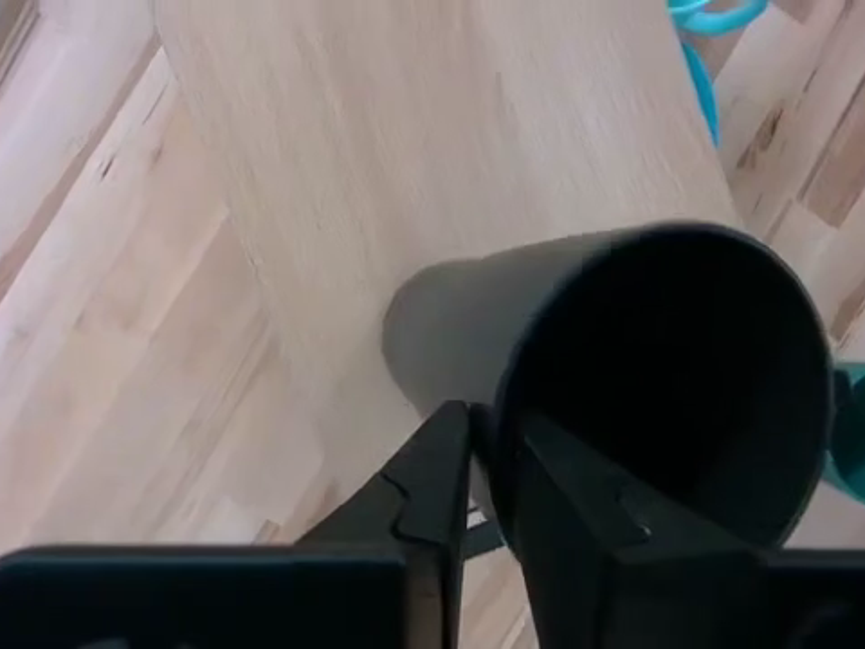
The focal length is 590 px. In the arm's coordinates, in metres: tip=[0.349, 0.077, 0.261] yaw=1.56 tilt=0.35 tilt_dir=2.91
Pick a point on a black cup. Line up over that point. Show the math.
Black cup: at (653, 377)
Where the gripper would land: (426, 354)
Error right in the image ≈ 0.044 m
Error up in the image ≈ 0.006 m (as if seen from straight overhead; perspective puts the point's pixel below the landing spot)
Image right, in the arm's axes = (cos(yaw), sin(yaw)) = (cos(1.56), sin(1.56)) = (0.011, 1.000)
Image up, in the arm's axes = (-sin(yaw), cos(yaw)) = (-1.000, 0.011)
Move = error right × image right + error up × image up = 0.044 × (0.011, 1.000) + 0.006 × (-1.000, 0.011) = (-0.006, 0.044) m
Goal = tip + move = (0.349, 0.077) + (-0.006, 0.044) = (0.343, 0.121) m
Length of the move = √((-0.006)² + 0.044²) = 0.044 m
Lined up before moving (within 0.02 m)? 0.044 ≥ 0.02, so no
